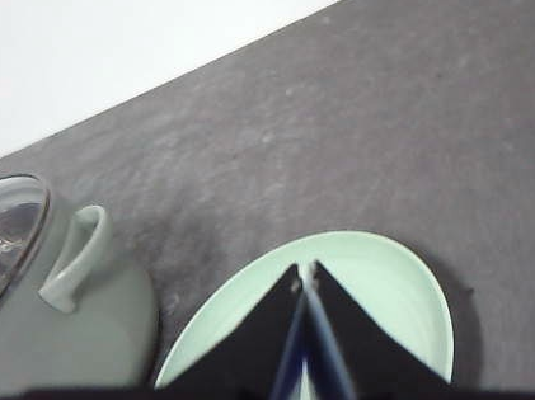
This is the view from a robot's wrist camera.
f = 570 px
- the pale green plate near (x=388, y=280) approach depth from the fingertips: 20 cm.
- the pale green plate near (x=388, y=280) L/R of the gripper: Right.
